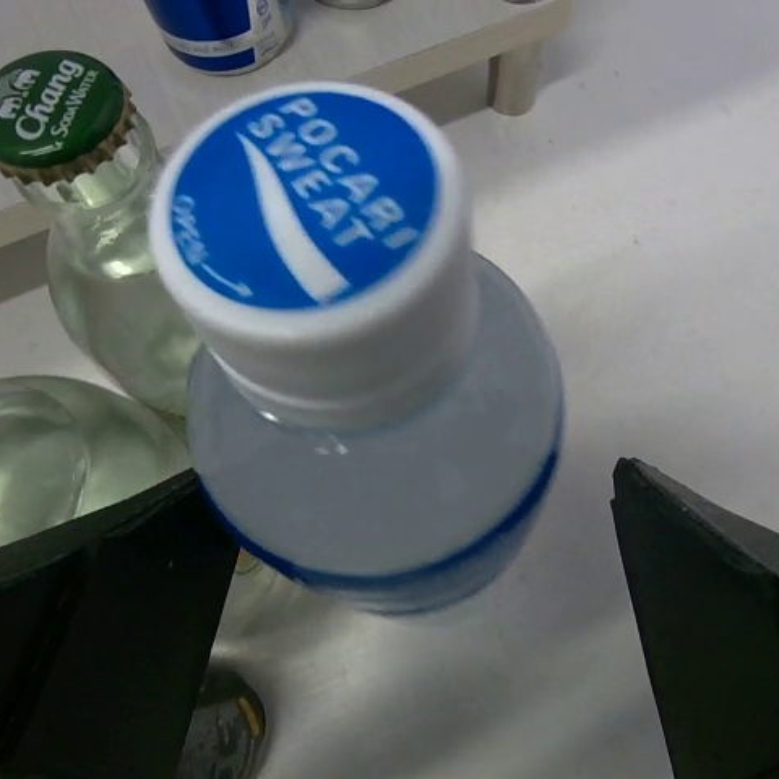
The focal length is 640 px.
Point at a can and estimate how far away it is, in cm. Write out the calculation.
Pixel: (218, 36)
Endpoints: (163, 37), (292, 37)
Span in the image = 292 - 163 = 129 px
Physical span: about 4.8 cm
Depth = focal length * physical span / span in the image = 640 * 4.8 / 129 = 23.8 cm
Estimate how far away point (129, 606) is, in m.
0.10
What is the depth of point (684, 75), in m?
0.33
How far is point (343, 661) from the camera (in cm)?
23.3
